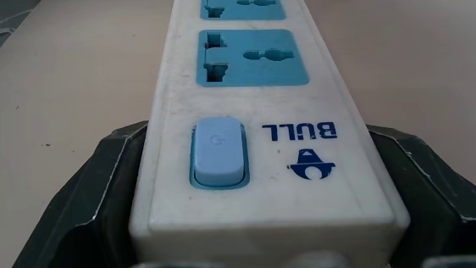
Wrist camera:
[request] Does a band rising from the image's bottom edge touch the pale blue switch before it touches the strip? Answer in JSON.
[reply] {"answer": "yes"}
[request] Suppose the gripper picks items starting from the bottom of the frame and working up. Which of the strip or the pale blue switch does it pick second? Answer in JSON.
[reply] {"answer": "the strip"}
